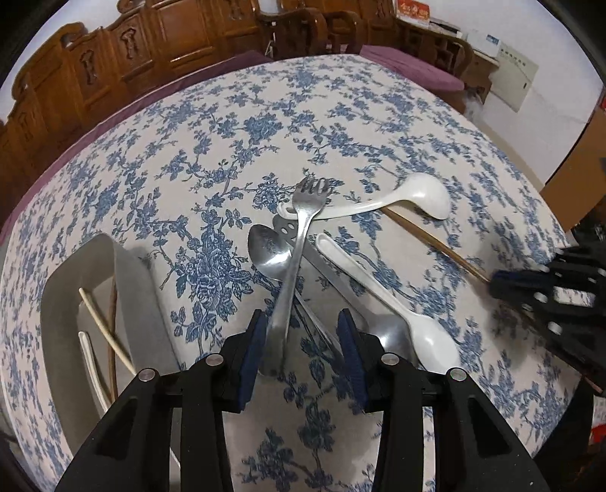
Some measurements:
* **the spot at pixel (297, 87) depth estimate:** 31.5 centimetres.
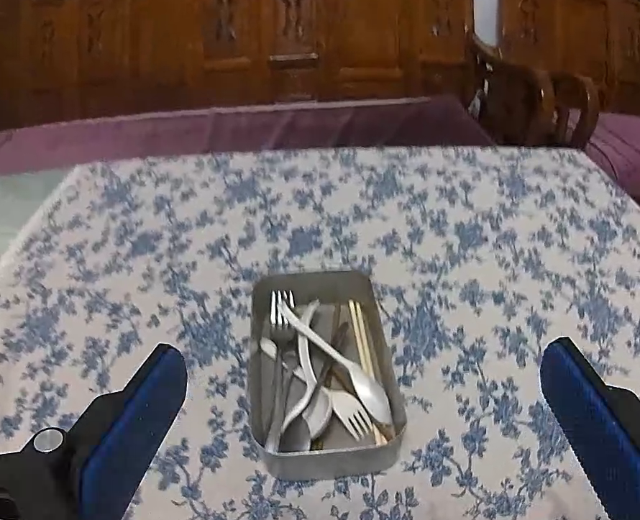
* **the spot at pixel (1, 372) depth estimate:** 41.5 centimetres.
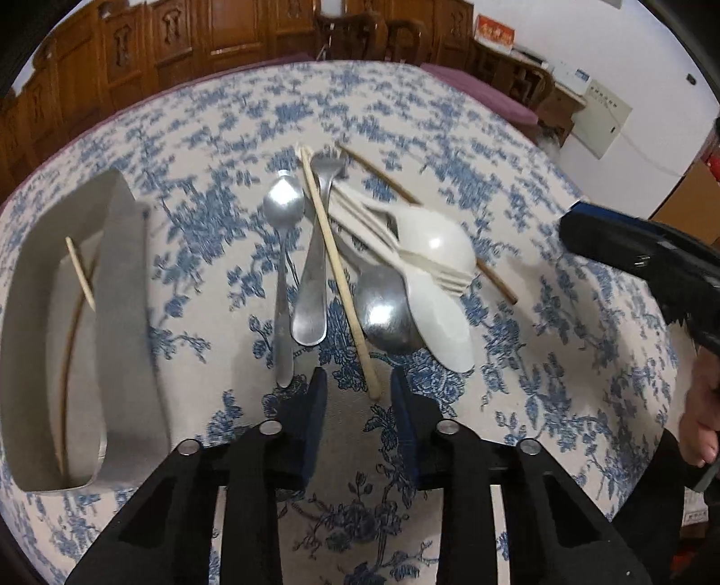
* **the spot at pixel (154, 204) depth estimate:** 17.8 centimetres.
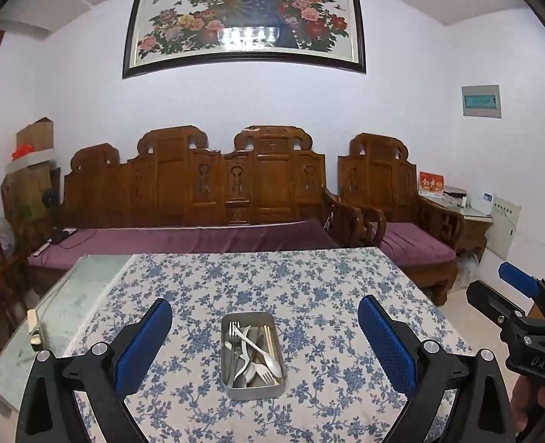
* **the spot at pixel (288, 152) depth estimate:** 152.5 centimetres.
